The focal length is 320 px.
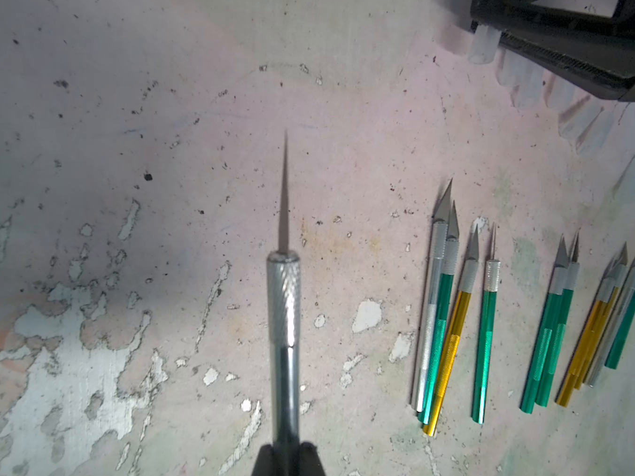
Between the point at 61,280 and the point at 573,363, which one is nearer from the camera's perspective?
the point at 61,280

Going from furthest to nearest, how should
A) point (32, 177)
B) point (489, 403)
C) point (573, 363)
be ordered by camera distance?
point (573, 363) > point (489, 403) > point (32, 177)

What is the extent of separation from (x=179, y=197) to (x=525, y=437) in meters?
0.326

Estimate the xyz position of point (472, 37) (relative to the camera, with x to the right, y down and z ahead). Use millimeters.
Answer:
(89, -109, 207)

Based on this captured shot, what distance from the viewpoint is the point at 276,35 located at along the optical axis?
0.150 metres

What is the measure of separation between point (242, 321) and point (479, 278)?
6.66 inches

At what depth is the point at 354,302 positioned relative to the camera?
0.591 ft

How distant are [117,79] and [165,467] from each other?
160 millimetres

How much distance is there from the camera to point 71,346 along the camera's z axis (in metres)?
0.116

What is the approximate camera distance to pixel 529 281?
0.840ft

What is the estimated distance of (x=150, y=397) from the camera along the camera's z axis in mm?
131

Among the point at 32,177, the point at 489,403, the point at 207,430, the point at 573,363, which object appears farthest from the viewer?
the point at 573,363

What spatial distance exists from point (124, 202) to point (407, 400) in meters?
0.197

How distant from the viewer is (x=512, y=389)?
0.259m

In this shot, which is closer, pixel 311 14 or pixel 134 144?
pixel 134 144

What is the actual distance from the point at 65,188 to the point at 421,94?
0.594 feet

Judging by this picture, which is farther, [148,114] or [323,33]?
[323,33]

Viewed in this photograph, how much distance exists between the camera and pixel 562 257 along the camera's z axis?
0.880 feet

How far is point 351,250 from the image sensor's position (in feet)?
0.579

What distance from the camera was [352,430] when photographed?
0.186 m

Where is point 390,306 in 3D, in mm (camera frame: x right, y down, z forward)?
(43, 40, 193)

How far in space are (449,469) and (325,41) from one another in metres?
0.275

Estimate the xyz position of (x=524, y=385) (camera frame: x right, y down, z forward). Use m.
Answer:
(0.168, 0.114, 0.267)
